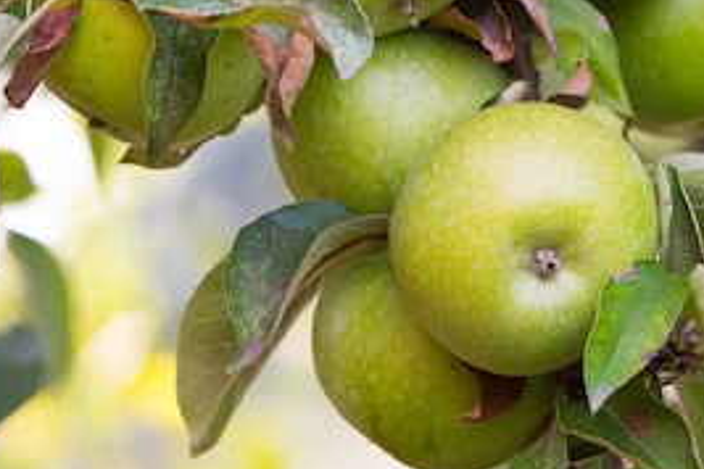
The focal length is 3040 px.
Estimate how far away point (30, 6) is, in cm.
84.9
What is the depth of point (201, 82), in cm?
83.4
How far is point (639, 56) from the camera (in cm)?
97.6
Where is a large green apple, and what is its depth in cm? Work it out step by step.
Pixel: (520, 233)
Edges: (441, 343), (599, 125)
Size in pixels = √((599 − 441)² + (343 − 125)²) = 269 px
Real size ≈ 7.3 cm
Depth = focal length × real size / size in pixels = 3040 × 7.3 / 269 = 82.5 cm
